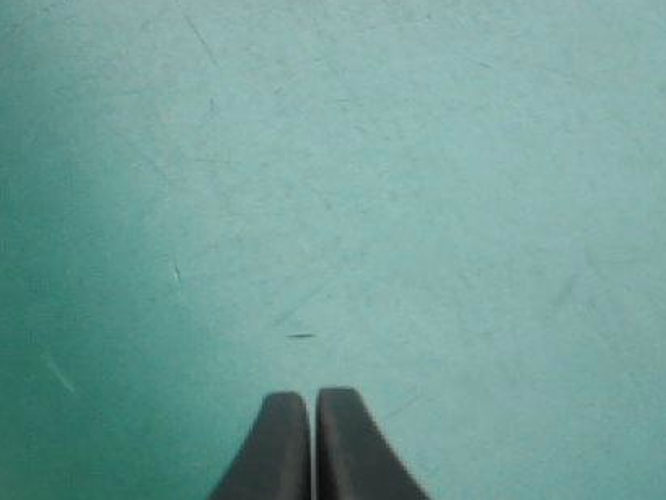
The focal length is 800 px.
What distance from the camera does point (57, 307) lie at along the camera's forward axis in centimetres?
29.9

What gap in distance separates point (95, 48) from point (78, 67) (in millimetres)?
11

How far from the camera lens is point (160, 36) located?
333 mm

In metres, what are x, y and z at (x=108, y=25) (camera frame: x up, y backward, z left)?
(0.094, -0.332, 0.094)

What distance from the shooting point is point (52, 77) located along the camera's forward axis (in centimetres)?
32.4

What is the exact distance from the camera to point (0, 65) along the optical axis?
1.061 feet

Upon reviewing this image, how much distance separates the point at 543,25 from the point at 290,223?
141 mm

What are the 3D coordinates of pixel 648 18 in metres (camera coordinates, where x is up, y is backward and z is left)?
(0.100, -0.353, -0.135)

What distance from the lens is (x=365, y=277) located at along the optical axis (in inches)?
12.23

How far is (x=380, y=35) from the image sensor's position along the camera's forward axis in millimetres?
341

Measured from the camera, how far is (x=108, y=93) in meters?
0.32

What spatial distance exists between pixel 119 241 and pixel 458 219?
0.435 feet

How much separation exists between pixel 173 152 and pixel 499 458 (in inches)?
6.70

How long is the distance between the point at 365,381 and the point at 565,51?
16.5cm

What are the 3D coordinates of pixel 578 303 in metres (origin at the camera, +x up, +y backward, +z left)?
(-0.021, -0.314, -0.094)

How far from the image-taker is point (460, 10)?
0.35m

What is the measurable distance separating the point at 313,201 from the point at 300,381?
71 mm

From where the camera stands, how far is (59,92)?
322 millimetres
